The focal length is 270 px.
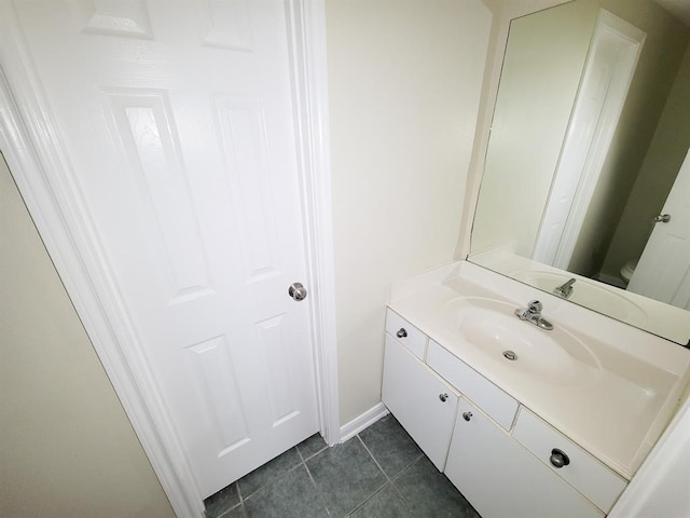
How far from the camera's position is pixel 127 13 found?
0.59 m

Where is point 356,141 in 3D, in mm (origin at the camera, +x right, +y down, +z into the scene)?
(38, -395, 896)

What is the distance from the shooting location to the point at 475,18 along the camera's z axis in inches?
38.6

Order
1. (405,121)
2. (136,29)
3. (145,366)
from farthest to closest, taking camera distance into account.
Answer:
1. (405,121)
2. (145,366)
3. (136,29)

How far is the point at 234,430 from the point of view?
1.13 m

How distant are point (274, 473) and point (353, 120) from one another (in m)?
1.58

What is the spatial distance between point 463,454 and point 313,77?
1418mm

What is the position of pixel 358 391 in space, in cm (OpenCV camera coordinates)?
(7, 68, 137)

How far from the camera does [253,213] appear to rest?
876 mm

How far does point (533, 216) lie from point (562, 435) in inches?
34.4

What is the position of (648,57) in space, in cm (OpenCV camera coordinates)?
(94, -62, 82)

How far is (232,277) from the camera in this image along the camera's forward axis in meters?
0.91

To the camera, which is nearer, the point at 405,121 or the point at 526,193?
the point at 405,121

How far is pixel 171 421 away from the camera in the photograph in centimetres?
92

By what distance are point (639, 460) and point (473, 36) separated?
1.35 meters

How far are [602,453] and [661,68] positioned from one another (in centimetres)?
110

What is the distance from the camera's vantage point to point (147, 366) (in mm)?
818

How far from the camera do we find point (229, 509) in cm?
115

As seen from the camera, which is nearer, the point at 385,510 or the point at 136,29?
the point at 136,29

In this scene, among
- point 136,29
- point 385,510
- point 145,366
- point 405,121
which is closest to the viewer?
point 136,29

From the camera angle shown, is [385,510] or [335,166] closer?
[335,166]

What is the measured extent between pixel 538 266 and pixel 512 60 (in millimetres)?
862

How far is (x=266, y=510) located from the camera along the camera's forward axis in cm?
114
